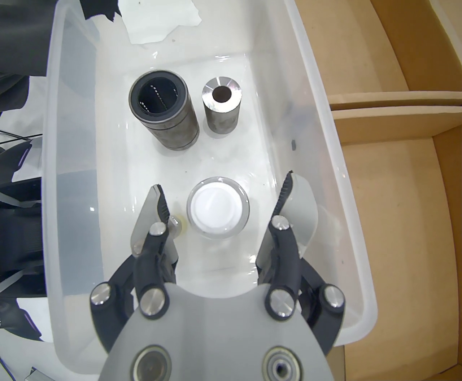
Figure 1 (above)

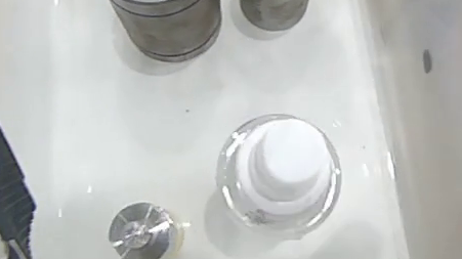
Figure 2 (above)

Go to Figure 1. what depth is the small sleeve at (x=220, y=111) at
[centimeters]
16.0
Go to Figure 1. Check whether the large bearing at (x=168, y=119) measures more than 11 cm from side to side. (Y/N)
N
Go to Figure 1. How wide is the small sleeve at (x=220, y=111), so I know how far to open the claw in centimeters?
3.4
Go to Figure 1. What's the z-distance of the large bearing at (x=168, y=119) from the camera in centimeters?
14.0
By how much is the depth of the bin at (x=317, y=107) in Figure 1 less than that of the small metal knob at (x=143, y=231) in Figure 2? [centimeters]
7.9
